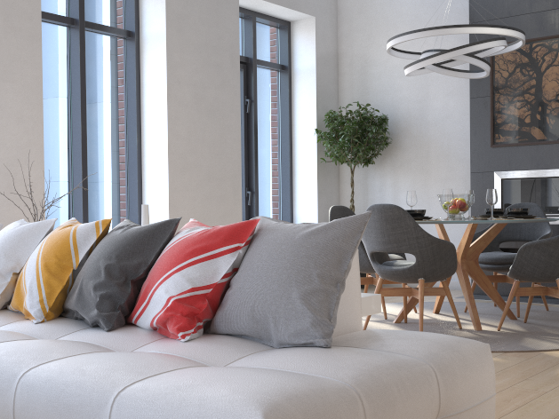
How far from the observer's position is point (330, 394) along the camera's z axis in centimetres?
193

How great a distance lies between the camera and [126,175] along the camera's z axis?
7.20 metres

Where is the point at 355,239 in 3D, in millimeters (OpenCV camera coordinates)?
(244, 97, 2549)

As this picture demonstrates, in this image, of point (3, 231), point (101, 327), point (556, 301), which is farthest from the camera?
point (556, 301)

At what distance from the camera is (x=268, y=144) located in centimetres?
887

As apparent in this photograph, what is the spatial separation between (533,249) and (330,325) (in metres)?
3.16

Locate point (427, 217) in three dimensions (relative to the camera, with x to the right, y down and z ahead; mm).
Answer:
(1008, 59, 5407)

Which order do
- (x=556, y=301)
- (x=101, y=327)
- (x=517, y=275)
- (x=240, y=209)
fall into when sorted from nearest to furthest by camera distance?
(x=101, y=327), (x=517, y=275), (x=556, y=301), (x=240, y=209)

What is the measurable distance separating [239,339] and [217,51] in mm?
5320

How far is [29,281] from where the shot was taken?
10.4ft

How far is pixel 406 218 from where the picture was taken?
16.9 feet

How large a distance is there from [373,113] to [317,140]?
2.54 feet

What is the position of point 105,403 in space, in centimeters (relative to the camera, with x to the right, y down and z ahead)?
(-44, 50, 200)

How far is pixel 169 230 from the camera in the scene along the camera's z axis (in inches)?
117

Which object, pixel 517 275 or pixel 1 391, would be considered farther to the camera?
pixel 517 275

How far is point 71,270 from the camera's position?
124 inches

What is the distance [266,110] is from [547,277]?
4.37 metres

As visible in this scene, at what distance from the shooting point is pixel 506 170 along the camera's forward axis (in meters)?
7.61

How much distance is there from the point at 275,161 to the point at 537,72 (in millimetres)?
2987

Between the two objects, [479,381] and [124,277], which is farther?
[124,277]

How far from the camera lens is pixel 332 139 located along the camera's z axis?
27.6 ft

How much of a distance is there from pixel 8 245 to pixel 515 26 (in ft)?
18.6

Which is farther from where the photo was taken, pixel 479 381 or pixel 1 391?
pixel 479 381
